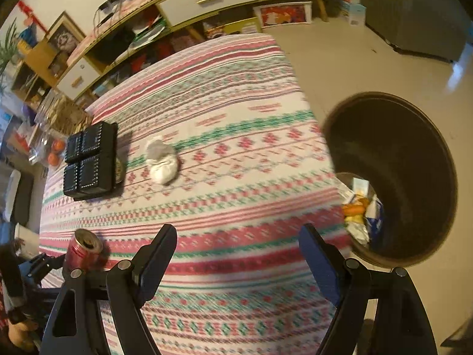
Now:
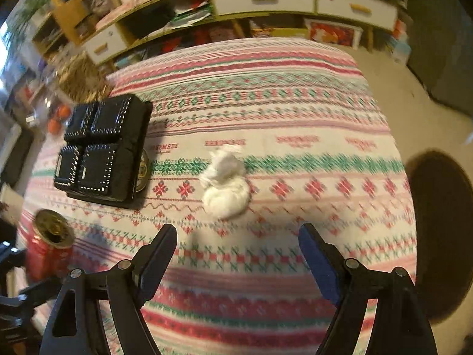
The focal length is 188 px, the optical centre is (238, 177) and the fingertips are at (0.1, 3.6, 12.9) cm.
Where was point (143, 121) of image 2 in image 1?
[113, 137]
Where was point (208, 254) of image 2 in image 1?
[160, 210]
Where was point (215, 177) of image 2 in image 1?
[151, 158]
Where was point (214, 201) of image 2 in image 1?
[156, 173]
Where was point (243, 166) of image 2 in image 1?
[172, 148]
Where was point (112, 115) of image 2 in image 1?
[93, 137]
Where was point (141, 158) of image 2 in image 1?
[116, 161]
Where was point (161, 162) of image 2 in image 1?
[131, 161]
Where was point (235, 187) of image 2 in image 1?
[166, 161]
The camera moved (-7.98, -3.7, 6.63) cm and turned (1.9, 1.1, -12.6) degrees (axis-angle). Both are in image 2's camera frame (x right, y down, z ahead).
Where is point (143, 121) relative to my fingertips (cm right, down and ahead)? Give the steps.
Same point in image 1: (113, 137)
Lens distortion: too large to triangulate
Depth by eye ≈ 16.5 cm
Right of the camera ≈ -9.6 cm
Down from the camera ≈ -5.6 cm
From the fingertips = (right, down, depth) − fingertips = (-9.6, -5.6, 16.5) − (0.1, 3.6, 12.9) = (-9.7, -9.2, 3.6) cm
Would closing now pinch that exact spot? no
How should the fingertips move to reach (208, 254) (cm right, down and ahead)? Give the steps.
Same point in image 1: (160, 210)
Lens distortion: too large to triangulate
Depth by eye ≈ 13.9 cm
Right of the camera ≈ -2.4 cm
Down from the camera ≈ 6.1 cm
From the fingertips = (right, down, depth) − fingertips = (-2.4, 6.1, 13.9) − (0.1, 3.6, 12.9) = (-2.5, 2.5, 1.0) cm
Would closing now pinch that exact spot? no
